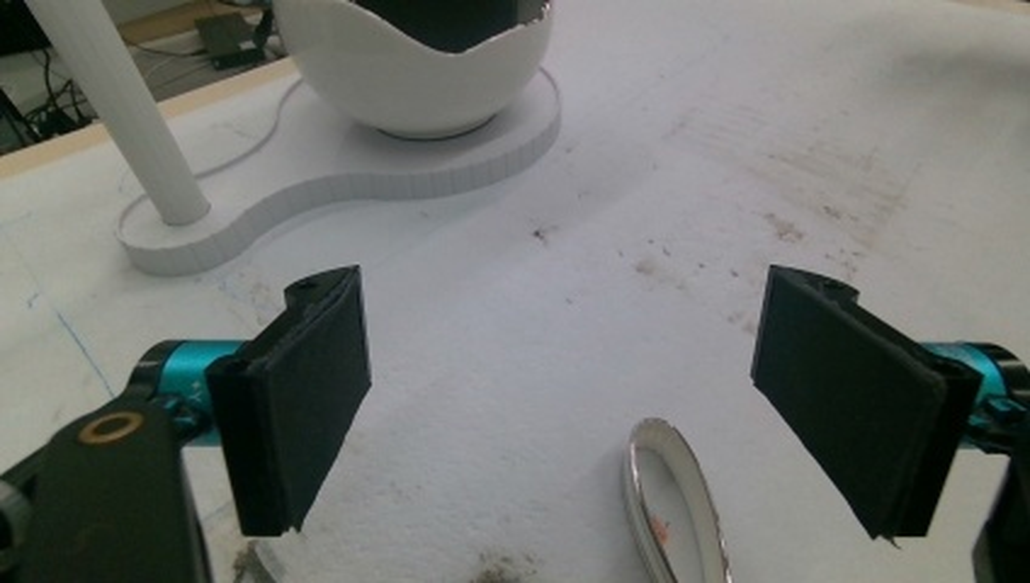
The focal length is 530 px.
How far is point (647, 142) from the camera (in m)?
0.308
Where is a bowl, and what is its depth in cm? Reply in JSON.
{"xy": [419, 66], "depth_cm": 22.7}
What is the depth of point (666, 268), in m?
0.233
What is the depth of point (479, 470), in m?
0.169
